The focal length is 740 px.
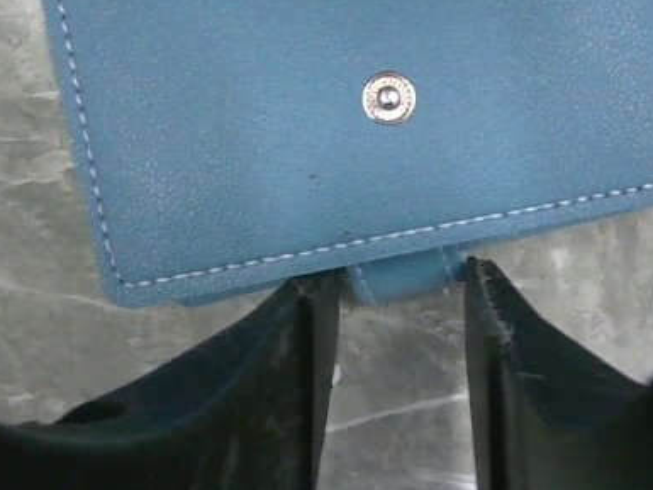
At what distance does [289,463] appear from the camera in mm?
118

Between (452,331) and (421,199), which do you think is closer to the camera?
(421,199)

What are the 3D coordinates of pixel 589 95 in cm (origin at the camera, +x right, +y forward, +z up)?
(4.4, 11.6, 2.5)

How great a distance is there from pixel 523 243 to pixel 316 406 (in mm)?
53

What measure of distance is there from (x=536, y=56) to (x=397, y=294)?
5.3 cm

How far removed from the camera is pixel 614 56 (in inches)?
4.53

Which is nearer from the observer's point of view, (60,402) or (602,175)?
(602,175)

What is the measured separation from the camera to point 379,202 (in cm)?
12.1

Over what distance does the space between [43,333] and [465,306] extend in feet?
0.29

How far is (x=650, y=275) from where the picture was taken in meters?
0.15

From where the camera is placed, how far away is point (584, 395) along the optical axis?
0.08 m

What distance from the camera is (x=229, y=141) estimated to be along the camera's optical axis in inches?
4.83

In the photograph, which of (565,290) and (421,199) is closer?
(421,199)

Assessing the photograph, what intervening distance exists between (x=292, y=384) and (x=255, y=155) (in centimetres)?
3.7

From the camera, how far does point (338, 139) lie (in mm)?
121

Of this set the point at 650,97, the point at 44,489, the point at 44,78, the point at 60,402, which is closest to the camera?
the point at 44,489

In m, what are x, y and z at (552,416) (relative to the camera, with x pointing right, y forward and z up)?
(0.021, 0.066, -0.016)

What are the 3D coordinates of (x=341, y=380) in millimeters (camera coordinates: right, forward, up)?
(4, 163, -29)

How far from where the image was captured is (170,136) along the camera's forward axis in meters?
0.12

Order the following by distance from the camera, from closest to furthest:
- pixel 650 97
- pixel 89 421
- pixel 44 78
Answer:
pixel 89 421
pixel 650 97
pixel 44 78

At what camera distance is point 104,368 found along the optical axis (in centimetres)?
16.5

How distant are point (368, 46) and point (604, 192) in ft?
0.15
